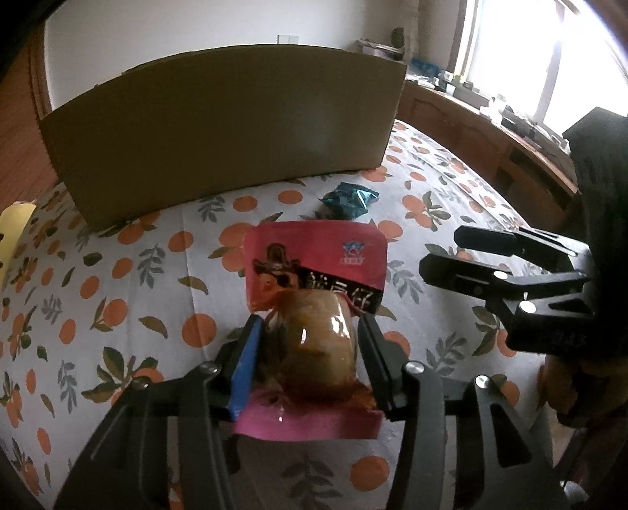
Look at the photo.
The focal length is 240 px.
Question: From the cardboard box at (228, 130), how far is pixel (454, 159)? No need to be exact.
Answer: Approximately 13 inches.

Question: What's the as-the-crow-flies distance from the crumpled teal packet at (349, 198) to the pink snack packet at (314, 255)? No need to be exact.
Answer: Approximately 3 inches.

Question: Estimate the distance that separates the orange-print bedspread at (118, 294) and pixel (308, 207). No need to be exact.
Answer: Approximately 6 inches.

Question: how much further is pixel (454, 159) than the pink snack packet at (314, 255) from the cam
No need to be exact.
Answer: Approximately 8 inches.

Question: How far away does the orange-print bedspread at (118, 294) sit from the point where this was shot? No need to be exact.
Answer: Approximately 5 inches.

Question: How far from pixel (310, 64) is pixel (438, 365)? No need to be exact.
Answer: Approximately 9 inches.

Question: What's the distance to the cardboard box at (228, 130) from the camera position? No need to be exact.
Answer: Approximately 6 inches.

